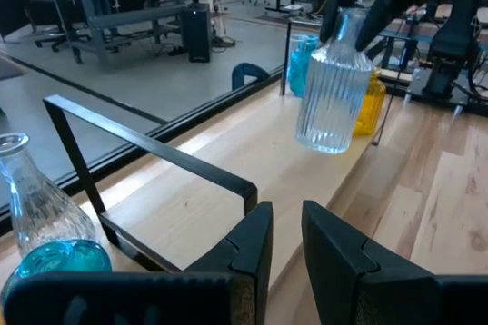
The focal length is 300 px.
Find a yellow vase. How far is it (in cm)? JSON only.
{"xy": [369, 113], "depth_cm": 44.8}
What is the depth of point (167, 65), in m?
3.503
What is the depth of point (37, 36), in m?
4.148
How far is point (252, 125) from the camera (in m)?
0.485
